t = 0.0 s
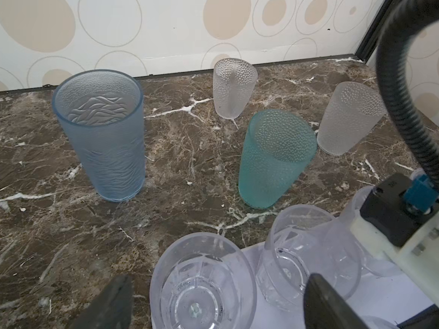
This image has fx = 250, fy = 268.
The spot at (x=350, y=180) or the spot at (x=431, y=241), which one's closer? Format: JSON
{"estimate": "spot at (x=431, y=241)"}

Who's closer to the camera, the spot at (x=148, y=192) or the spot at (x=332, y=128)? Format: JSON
{"estimate": "spot at (x=148, y=192)"}

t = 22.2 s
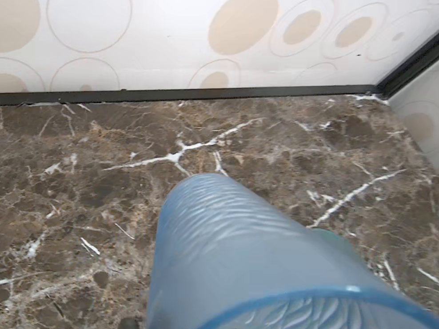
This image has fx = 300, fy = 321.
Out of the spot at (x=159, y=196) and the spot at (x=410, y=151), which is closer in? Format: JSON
{"estimate": "spot at (x=159, y=196)"}

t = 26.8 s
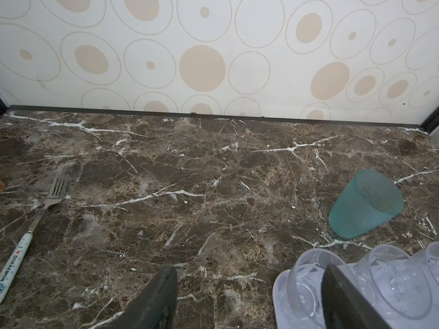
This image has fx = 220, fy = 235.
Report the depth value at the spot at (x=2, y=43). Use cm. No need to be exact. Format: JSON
{"estimate_cm": 45}

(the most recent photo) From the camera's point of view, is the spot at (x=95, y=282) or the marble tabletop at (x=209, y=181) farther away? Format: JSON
{"estimate": "marble tabletop at (x=209, y=181)"}

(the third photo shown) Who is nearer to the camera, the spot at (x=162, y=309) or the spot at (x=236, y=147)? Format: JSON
{"estimate": "spot at (x=162, y=309)"}

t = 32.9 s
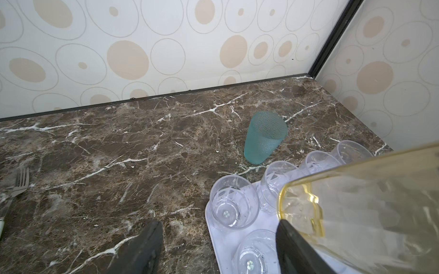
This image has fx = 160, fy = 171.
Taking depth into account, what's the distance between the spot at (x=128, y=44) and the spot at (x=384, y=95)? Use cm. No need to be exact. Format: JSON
{"estimate_cm": 84}

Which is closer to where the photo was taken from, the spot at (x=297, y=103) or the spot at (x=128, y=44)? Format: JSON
{"estimate": "spot at (x=128, y=44)"}

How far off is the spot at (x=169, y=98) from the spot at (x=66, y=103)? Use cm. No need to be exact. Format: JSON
{"estimate_cm": 29}

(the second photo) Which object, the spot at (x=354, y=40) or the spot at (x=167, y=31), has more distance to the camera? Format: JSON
{"estimate": "spot at (x=354, y=40)"}

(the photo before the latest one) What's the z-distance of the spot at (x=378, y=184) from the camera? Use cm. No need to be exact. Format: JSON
{"estimate_cm": 32}

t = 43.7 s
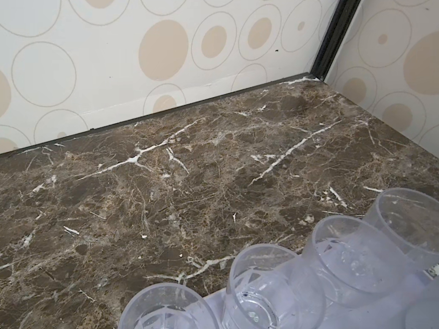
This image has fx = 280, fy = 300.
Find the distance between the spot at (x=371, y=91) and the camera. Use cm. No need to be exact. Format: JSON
{"estimate_cm": 76}

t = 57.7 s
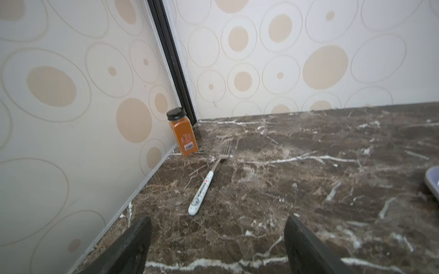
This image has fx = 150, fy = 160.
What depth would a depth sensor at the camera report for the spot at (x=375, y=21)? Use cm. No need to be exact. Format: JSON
{"estimate_cm": 35}

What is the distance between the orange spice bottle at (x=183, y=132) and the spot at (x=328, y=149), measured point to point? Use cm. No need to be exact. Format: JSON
{"estimate_cm": 30}

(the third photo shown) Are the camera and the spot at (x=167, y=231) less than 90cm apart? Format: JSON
{"estimate": true}

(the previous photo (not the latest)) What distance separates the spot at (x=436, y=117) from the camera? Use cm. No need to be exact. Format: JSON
{"estimate_cm": 67}

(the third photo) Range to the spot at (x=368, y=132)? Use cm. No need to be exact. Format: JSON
{"estimate_cm": 58}

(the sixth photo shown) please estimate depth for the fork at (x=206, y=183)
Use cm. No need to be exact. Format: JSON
{"estimate_cm": 28}

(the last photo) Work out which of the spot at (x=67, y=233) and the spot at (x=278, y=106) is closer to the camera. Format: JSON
{"estimate": "spot at (x=67, y=233)"}

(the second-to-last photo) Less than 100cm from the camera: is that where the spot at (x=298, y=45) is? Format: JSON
{"estimate": true}

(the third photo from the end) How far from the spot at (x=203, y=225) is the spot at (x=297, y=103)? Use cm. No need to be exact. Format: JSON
{"estimate_cm": 50}

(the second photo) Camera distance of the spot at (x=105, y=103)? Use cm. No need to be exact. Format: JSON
{"estimate_cm": 40}

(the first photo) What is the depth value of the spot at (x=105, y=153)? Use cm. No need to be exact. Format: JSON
{"estimate_cm": 25}

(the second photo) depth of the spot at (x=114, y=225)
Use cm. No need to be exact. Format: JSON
{"estimate_cm": 33}

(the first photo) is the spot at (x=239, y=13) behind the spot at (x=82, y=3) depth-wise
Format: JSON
{"estimate": true}

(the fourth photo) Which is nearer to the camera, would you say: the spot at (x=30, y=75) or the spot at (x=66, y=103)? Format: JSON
{"estimate": "spot at (x=30, y=75)"}

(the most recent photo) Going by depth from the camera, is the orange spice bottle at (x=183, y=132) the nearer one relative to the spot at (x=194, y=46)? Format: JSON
{"estimate": true}

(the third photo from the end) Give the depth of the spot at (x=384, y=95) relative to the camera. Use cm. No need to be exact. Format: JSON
{"estimate_cm": 57}

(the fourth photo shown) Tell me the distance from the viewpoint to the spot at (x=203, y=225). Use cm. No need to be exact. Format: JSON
{"estimate_cm": 32}

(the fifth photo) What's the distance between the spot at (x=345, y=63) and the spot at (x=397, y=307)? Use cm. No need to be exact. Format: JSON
{"estimate_cm": 57}

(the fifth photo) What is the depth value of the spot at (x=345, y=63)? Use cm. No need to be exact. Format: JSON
{"estimate_cm": 79}

